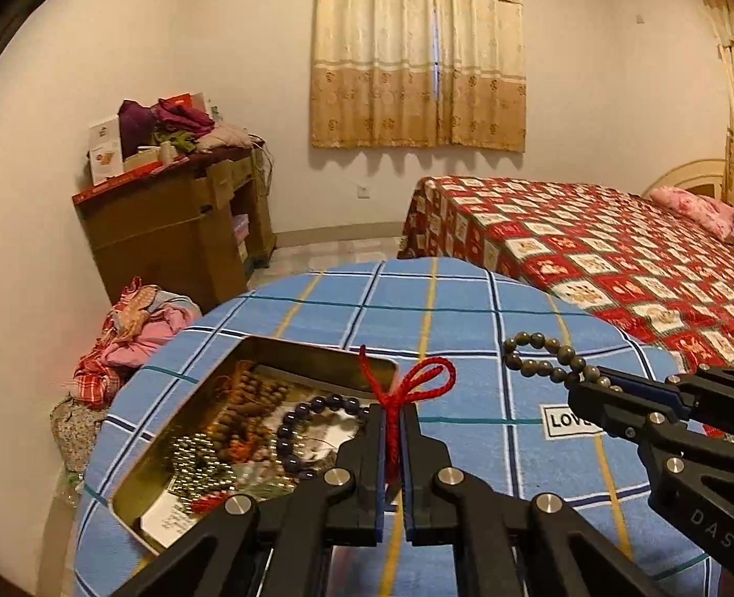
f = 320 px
Query: Give me the direct distance from the spot at (191, 428) to the tin @ (302, 354). (Unit: centimetres) Roughly is fine.
Result: 11 cm
Query: Distance of the spot at (257, 505) from the lens? (Unit: centimetres) Roughly is fine.
Result: 6 cm
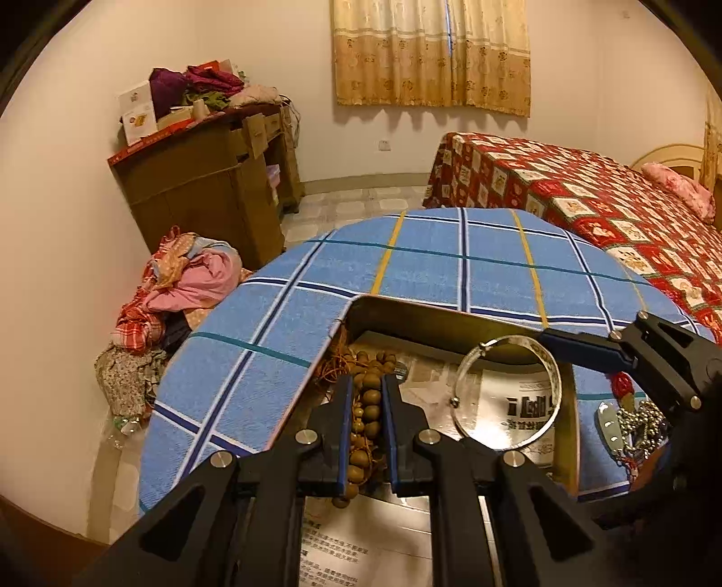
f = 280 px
Query: Give me the direct distance from the round worktop @ (429, 267) to the spot at (583, 275). (Unit: centimetres) Roughly is fine.
Result: 19 cm
Query: Distance of the spot at (583, 275) from the lens? (Unit: centimetres) Roughly is fine.
Result: 24 cm
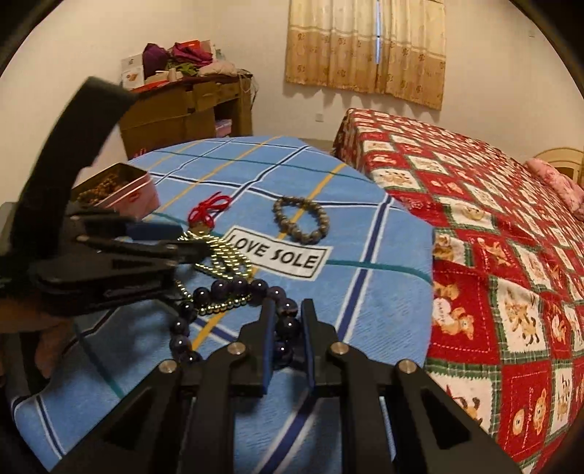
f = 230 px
Query: Give me the direct distance from the spot at (213, 213) to the spot at (342, 308). (Unit: centimetres) Roughly is fine.
Result: 16 cm
Query: Distance of the spot at (322, 275) from the lens? (Unit: centimetres) Roughly is fine.
Result: 15 cm
